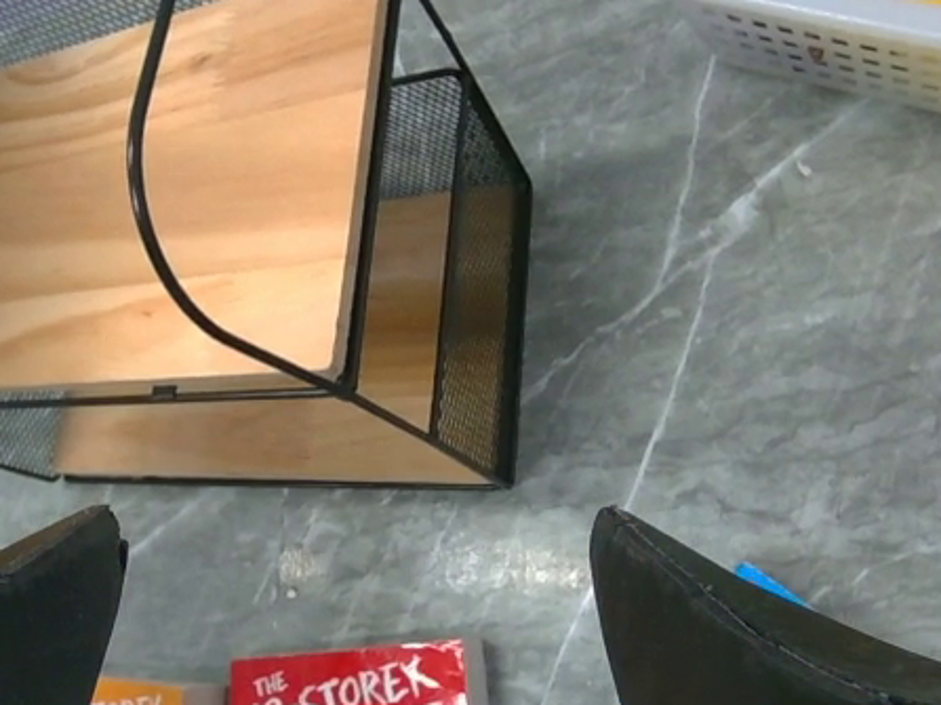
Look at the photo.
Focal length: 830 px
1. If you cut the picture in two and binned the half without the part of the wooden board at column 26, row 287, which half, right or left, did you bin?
right
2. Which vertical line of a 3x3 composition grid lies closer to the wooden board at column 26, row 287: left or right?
left
